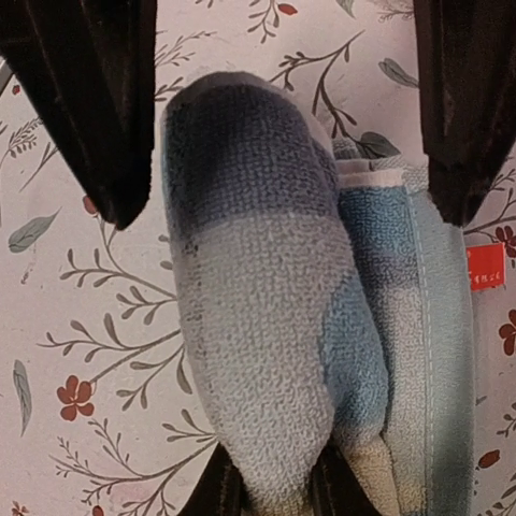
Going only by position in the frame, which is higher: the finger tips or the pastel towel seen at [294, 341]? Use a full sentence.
In the frame, the pastel towel seen at [294, 341] appears higher than the finger tips.
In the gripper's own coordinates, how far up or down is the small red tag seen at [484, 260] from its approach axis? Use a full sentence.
In the gripper's frame, the vertical correction needed to align with the small red tag seen at [484, 260] is 3.6 centimetres up.
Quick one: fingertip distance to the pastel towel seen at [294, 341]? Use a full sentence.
Measured at the fingertips, my distance to the pastel towel seen at [294, 341] is 4.3 centimetres.
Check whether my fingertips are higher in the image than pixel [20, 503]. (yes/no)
Yes.
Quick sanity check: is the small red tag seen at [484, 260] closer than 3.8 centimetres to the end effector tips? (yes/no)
no
